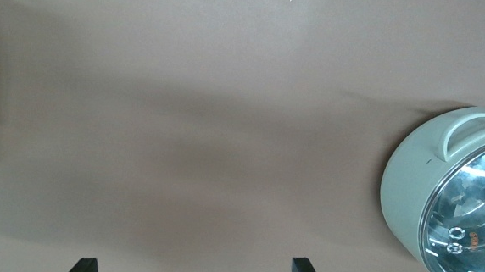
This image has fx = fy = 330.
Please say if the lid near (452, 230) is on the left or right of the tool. right
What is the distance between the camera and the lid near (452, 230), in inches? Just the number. 17.4
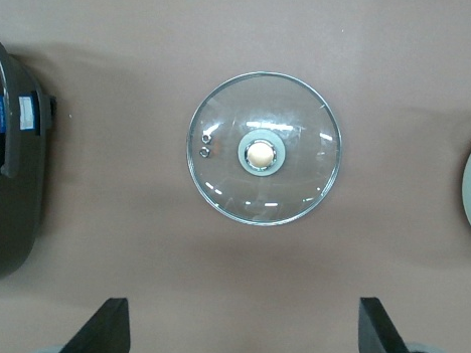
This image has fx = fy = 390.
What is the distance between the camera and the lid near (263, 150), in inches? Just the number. 21.8
